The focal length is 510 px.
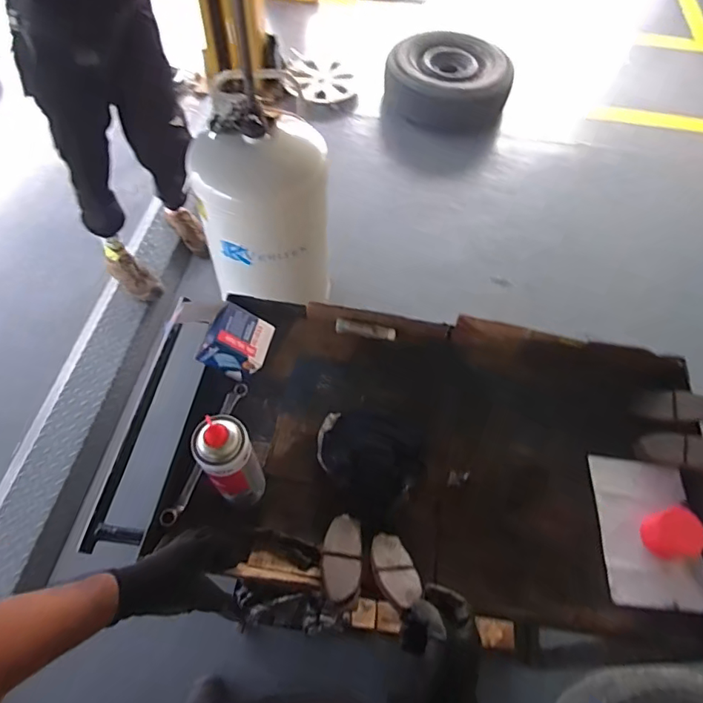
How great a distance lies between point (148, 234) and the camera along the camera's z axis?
218.6 centimetres

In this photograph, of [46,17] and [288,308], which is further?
[46,17]

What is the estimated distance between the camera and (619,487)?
795 mm

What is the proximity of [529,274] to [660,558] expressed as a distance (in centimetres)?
152.0

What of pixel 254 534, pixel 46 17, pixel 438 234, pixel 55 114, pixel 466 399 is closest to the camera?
pixel 254 534

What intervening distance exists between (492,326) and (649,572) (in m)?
0.44

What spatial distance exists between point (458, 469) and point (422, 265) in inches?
62.22

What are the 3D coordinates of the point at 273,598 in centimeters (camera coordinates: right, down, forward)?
(-20.3, 64.2, 131.4)

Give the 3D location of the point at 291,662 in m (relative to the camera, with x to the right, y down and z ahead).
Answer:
(-0.167, 0.859, 1.398)

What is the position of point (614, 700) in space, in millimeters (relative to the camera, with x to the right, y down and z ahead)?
(659, 875, 1269)

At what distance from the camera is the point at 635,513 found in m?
0.79

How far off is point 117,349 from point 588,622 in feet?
5.50

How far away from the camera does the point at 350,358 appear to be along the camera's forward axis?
34.99 inches

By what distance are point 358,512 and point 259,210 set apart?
950mm

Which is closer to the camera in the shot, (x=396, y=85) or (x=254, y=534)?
(x=254, y=534)

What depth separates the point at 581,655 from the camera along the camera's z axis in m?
1.29

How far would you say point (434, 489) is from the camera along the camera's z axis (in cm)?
80.9

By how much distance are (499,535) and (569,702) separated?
2.825 feet

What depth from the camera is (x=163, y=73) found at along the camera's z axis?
1.48m

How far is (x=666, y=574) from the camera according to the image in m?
0.75

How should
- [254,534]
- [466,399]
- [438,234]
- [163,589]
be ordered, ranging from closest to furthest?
[163,589]
[254,534]
[466,399]
[438,234]

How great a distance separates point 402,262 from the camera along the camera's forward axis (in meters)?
2.30
